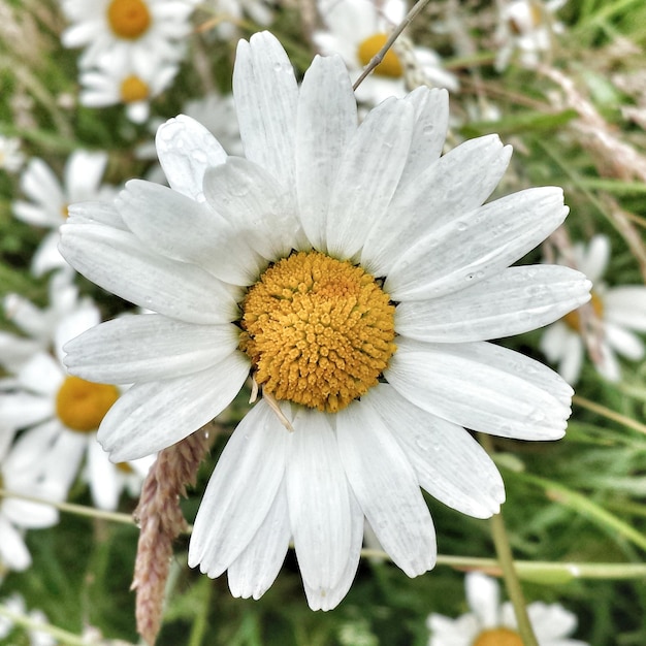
If you measured the white petal at column 496, row 307 with a tape, what would you get along its longest side in cm? Number only. 1.9
